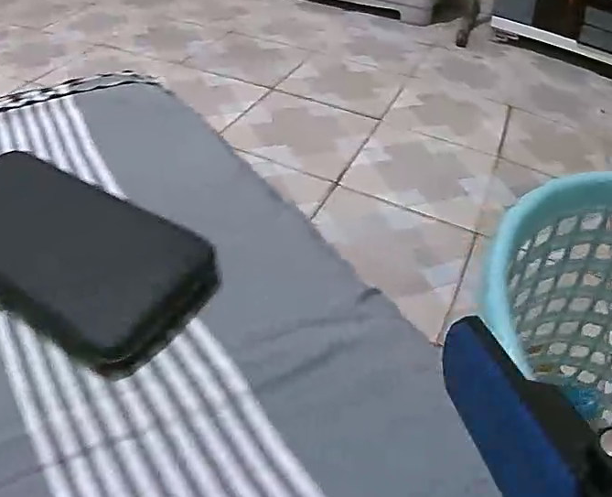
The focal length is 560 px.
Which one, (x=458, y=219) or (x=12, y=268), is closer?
(x=12, y=268)

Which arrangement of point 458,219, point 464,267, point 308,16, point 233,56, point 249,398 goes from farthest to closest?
point 308,16 > point 233,56 > point 458,219 > point 464,267 > point 249,398

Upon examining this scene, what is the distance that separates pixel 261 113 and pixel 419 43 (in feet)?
2.452

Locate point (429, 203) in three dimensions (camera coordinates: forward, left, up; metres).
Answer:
(1.143, -0.255, 0.087)

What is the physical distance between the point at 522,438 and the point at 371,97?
1.445 m

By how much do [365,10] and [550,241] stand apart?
1.891 m

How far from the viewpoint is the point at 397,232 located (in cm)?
107.0

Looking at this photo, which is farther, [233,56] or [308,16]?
[308,16]

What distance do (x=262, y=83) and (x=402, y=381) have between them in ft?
4.424

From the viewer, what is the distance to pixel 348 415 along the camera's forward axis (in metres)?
0.218

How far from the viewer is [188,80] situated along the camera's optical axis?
1458 millimetres

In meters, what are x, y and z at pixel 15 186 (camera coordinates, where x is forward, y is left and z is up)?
(0.272, 0.154, 0.031)

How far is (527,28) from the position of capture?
1.819 metres

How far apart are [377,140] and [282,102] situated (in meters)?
0.271

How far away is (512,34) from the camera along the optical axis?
1915mm

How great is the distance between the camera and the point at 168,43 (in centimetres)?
164.2

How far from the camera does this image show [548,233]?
1.043 ft

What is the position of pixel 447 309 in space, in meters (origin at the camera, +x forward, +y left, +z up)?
(0.932, -0.240, -0.106)

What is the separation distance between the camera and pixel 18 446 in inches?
7.33

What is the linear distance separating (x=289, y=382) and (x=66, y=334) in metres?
0.093

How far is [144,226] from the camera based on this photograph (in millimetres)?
263

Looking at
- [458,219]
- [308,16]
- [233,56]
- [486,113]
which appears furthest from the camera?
[308,16]
